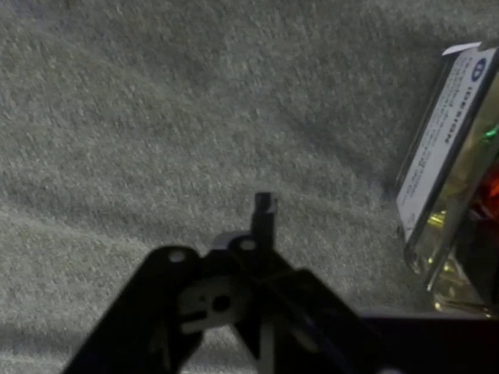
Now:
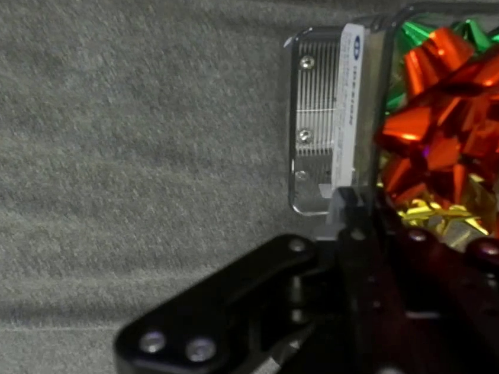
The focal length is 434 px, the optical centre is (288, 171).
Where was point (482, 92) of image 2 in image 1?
moved
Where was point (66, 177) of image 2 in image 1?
[195, 200]
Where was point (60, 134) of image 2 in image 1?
[197, 148]
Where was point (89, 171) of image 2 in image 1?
[223, 194]
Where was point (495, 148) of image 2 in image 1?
moved
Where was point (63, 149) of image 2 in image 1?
[199, 165]
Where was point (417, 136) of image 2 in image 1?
moved
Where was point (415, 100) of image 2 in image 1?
moved
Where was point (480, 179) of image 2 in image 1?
moved
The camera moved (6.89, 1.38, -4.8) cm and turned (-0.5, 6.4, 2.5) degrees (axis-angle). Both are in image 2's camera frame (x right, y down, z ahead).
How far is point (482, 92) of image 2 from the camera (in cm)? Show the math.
Same point in image 1: it moved, so can't triangulate
Depth by eye ≈ 15.4 cm
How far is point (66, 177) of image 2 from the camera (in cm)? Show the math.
Same point in image 1: (195, 200)
Lens distortion: small
Without the rotation = (195, 200) rotated by (0.5, -6.4, -2.5) degrees = (144, 202)
Disparity in x = 144 - 66 = 78 px
Pixels from centre = 144 - 288 = -144 px
Depth = (focal length · move right - pixels from centre · move ahead) / disparity = (434 · 6.89 - (-144) · (-4.8)) / 78 = (2990.26 - 691.2) / 78 = 2299.06 / 78 = 29.5 cm
